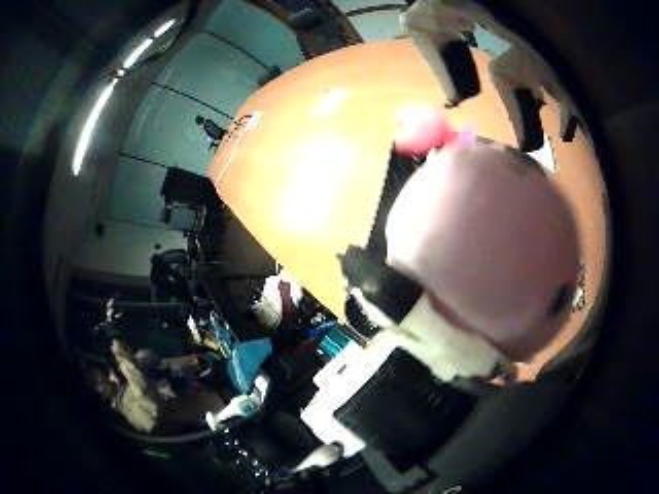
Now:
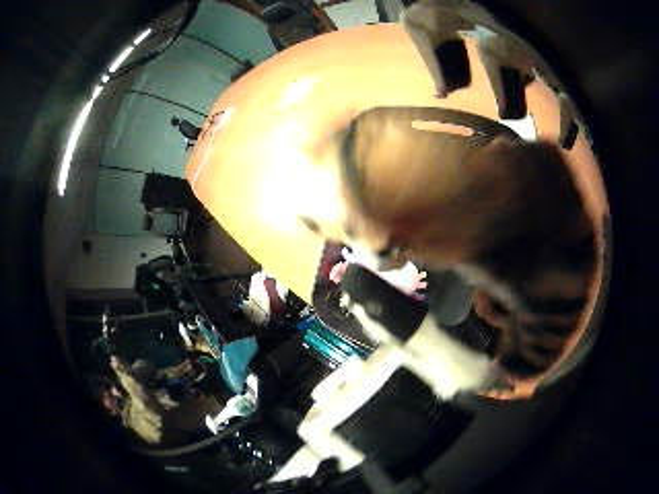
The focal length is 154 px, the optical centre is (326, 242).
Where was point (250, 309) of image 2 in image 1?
[261, 311]
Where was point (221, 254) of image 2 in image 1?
[239, 254]
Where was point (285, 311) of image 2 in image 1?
[296, 316]
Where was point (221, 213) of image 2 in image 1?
[244, 213]
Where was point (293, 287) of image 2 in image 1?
[315, 292]
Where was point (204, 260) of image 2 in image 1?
[220, 258]
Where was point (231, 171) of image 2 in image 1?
[258, 175]
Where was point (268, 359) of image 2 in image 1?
[280, 362]
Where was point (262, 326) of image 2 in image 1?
[272, 328]
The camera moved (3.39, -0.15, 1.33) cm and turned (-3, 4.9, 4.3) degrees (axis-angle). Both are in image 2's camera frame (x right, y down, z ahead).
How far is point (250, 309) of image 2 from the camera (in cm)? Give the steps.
In image 1: (261, 311)
Lens distortion: too large to triangulate
Estimated depth: about 109.0 cm
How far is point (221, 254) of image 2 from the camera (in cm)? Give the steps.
In image 1: (239, 254)
Lens distortion: too large to triangulate
Estimated depth: about 220.6 cm
